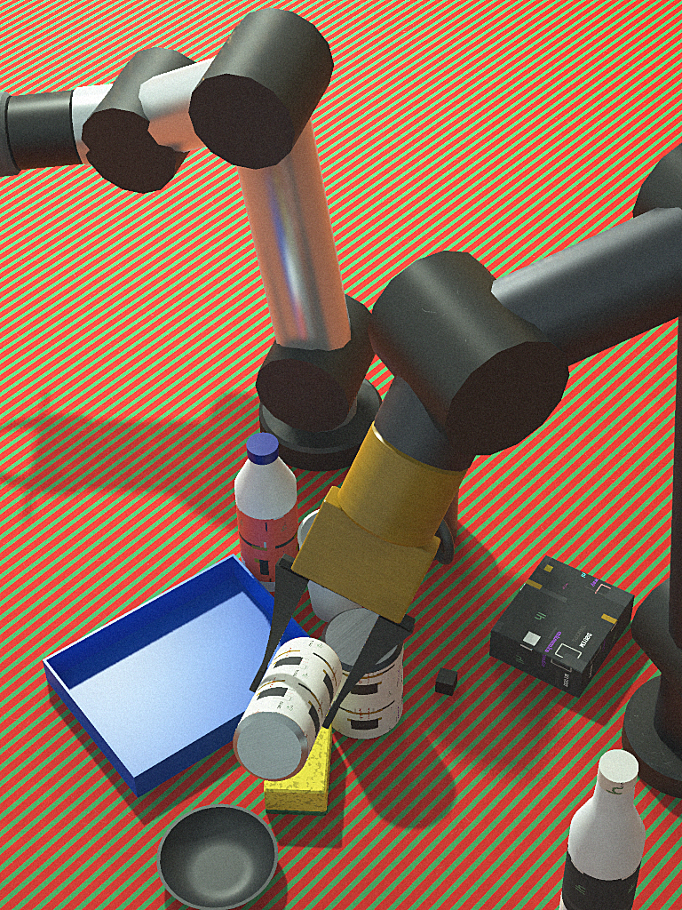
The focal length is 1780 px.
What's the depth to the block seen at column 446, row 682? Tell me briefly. Close to 1.68 m.
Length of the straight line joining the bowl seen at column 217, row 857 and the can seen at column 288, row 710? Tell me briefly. Around 0.40 m, point to point.
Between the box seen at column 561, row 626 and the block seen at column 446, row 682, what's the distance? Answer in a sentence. My estimate is 0.12 m.
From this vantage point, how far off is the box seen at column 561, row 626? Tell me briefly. Close to 1.69 m.
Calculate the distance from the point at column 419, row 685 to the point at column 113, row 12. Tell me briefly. Best guess: 1.24 m.
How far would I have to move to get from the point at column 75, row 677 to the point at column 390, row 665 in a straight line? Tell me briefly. Looks like 0.32 m.
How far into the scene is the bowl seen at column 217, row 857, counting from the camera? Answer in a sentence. It's about 1.57 m away.
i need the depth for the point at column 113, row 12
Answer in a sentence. Its depth is about 2.51 m.
